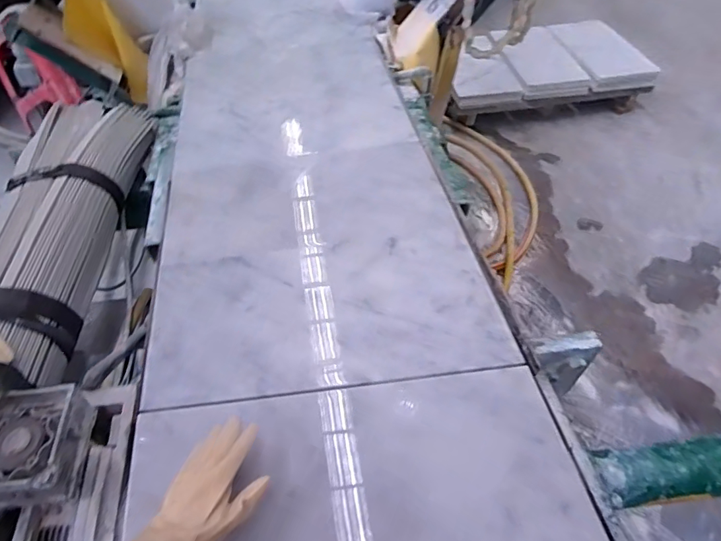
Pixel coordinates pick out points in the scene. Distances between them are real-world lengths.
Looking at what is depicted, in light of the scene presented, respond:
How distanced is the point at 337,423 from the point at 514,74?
2.221 metres

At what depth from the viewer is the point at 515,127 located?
264.8 cm

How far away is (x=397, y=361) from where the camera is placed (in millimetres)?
732

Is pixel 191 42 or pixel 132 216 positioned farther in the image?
pixel 191 42

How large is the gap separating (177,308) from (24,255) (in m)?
0.409

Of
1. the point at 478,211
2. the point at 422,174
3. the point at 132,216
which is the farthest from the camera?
the point at 478,211

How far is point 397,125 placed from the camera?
1.149m

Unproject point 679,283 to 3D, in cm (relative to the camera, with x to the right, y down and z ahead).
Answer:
(114.8, 4.8, 184.7)

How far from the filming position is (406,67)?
1464 millimetres

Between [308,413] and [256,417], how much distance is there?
77 millimetres

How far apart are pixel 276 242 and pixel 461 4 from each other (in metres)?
0.948

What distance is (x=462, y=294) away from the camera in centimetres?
83.8

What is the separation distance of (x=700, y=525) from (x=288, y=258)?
1.339 metres

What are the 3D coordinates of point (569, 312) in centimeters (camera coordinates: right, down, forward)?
(74.1, 15.2, 176.8)

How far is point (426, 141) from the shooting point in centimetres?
111.7

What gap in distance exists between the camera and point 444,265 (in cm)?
88.2

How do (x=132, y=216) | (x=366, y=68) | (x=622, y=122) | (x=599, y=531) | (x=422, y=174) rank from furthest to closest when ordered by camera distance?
(x=622, y=122)
(x=366, y=68)
(x=132, y=216)
(x=422, y=174)
(x=599, y=531)

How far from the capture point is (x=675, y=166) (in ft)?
7.562

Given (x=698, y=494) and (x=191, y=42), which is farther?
(x=191, y=42)

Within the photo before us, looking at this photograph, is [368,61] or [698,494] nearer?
[698,494]

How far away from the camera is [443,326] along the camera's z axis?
79.2cm

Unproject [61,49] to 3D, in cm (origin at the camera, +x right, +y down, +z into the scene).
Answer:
(-78.7, -58.4, 110.5)

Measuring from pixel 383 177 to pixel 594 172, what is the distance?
1.582 meters
